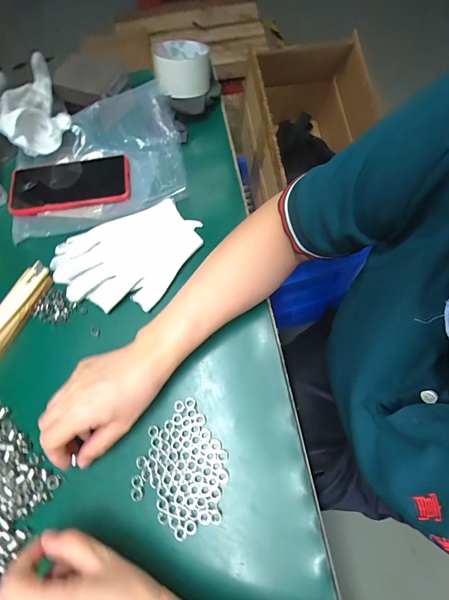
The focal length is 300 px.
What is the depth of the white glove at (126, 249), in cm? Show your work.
Endpoints: (53, 281), (202, 224)
True size ≈ 19.5 cm
Size in pixels = √((202 − 53)² + (281 − 224)²) = 160 px
Distance = focal length × true size ÷ size in pixels = 300 × 19.5 ÷ 160 = 36.6 cm
